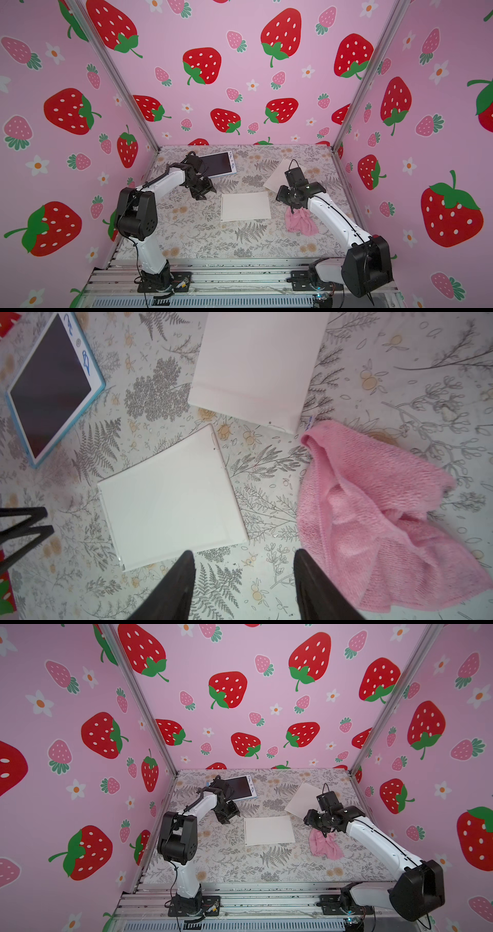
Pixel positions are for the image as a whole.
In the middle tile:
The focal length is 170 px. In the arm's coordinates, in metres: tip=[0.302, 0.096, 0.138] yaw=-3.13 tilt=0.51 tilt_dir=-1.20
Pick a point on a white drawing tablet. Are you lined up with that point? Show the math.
White drawing tablet: pixel (170, 504)
Spot straight below the gripper: (263, 508)
Gap right in the picture ≈ -0.134 m
Gap up in the picture ≈ -0.002 m
Picture right, in the arm's axes = (cos(yaw), sin(yaw)) = (cos(-3.13), sin(-3.13)) = (-1.000, -0.012)
Picture up, in the arm's axes = (-sin(yaw), cos(yaw)) = (0.012, -1.000)
Move = gap right × picture right + gap up × picture up = -0.134 × (-1.000, -0.012) + (-0.002) × (0.012, -1.000) = (0.134, 0.004) m
Goal = tip + move = (0.302, 0.096) + (0.134, 0.004) = (0.436, 0.100) m
Length of the move = √(0.134² + 0.004²) = 0.134 m
Lined up (within 0.02 m)? 0.134 ≥ 0.02, so no
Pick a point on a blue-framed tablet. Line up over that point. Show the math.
Blue-framed tablet: pixel (50, 387)
Spot straight below the gripper: (263, 508)
Gap right in the picture ≈ -0.355 m
Gap up in the picture ≈ 0.172 m
Picture right, in the arm's axes = (cos(yaw), sin(yaw)) = (cos(-3.13), sin(-3.13)) = (-1.000, -0.012)
Picture up, in the arm's axes = (-sin(yaw), cos(yaw)) = (0.012, -1.000)
Move = gap right × picture right + gap up × picture up = -0.355 × (-1.000, -0.012) + 0.172 × (0.012, -1.000) = (0.357, -0.168) m
Goal = tip + move = (0.302, 0.096) + (0.357, -0.168) = (0.659, -0.072) m
Length of the move = √(0.357² + (-0.168)²) = 0.395 m
Lined up before moving (within 0.02 m)? 0.395 ≥ 0.02, so no
